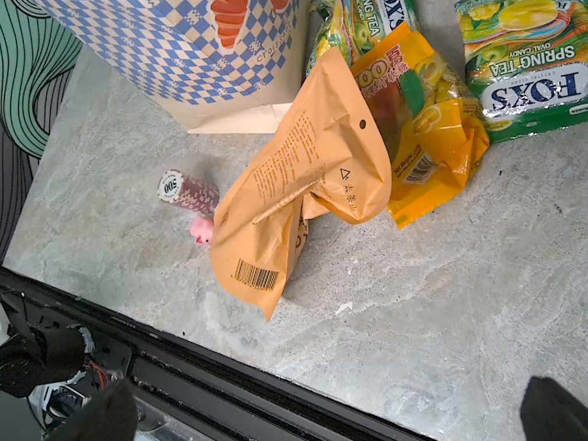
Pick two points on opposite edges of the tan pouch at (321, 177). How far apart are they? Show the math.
Real span ≈ 23.1 cm
Endpoints: (238, 298), (368, 109)
Span in pixels = √((368 − 238)² + (298 − 109)²) = 229 px
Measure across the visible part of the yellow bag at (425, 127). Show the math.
Real span ≈ 18.2 cm
Endpoints: (399, 26), (445, 202)
Span in pixels = √((445 − 399)² + (202 − 26)²) = 182 px
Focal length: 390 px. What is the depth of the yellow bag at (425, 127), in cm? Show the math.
Distance from the camera = focal length × real span / span in pixels = 390 × 18.2 / 182 = 39.0 cm
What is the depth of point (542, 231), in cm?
36.8
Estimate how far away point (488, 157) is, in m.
0.404
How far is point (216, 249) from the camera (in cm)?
43.2
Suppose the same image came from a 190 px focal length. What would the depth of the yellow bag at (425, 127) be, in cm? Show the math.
Distance from the camera = focal length × real span / span in pixels = 190 × 18.2 / 182 = 19.0 cm
